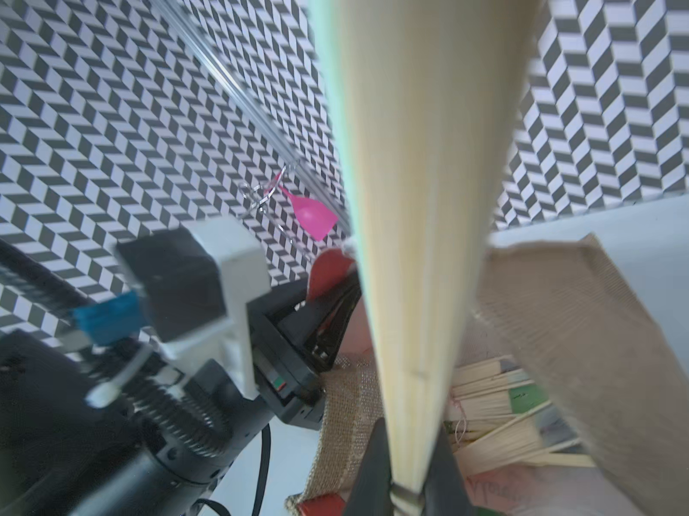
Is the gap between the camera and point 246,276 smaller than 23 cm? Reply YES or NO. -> YES
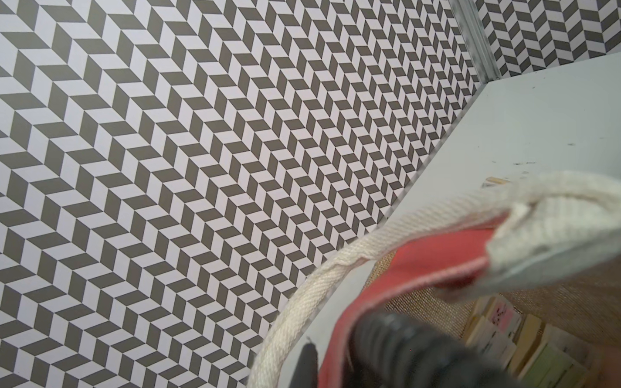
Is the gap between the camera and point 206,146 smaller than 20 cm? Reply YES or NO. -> NO
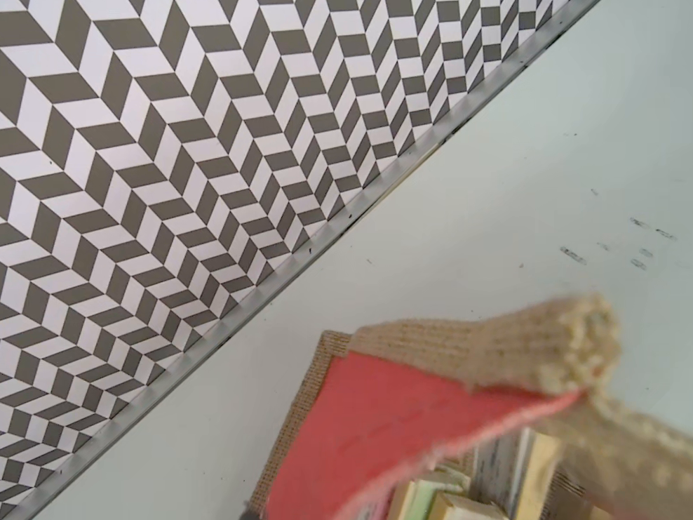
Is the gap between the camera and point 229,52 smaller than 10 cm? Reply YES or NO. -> NO
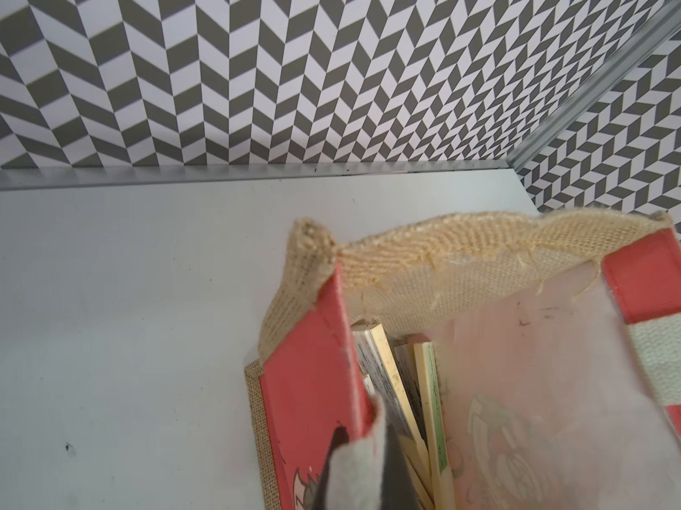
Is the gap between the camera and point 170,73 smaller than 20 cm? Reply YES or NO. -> NO
